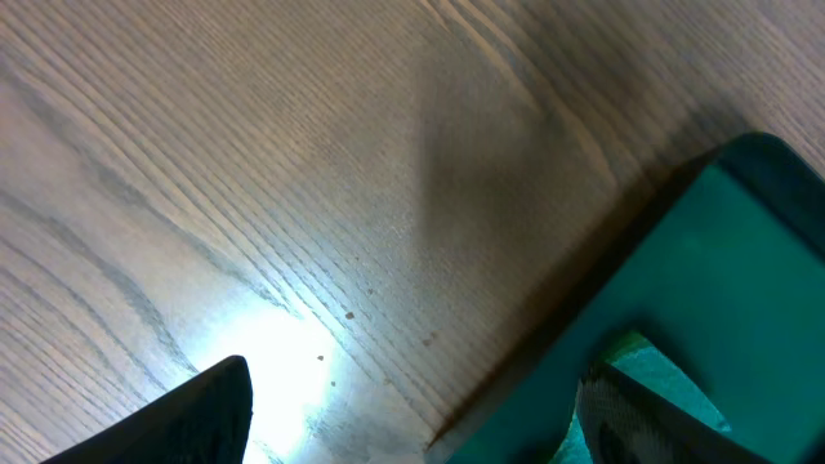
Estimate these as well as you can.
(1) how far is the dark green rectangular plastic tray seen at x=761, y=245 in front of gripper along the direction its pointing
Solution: Looks like 15.0 centimetres.
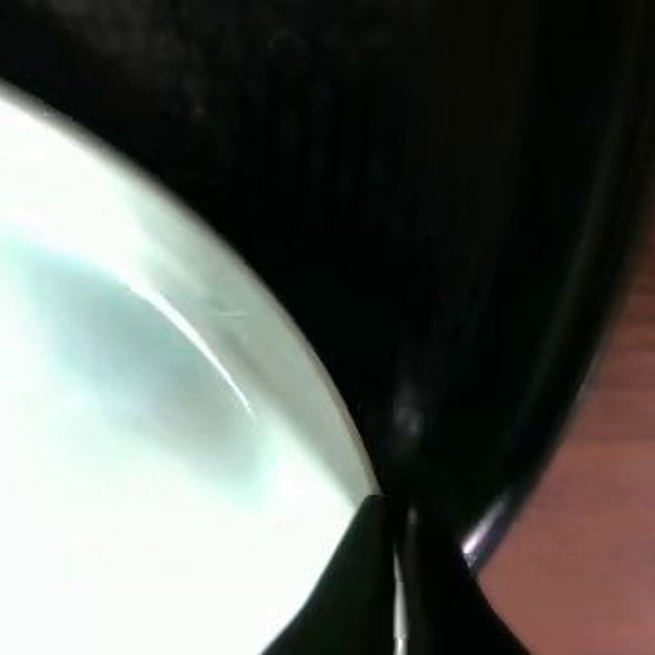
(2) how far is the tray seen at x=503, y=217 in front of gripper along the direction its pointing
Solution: Looks like 3.3 centimetres.
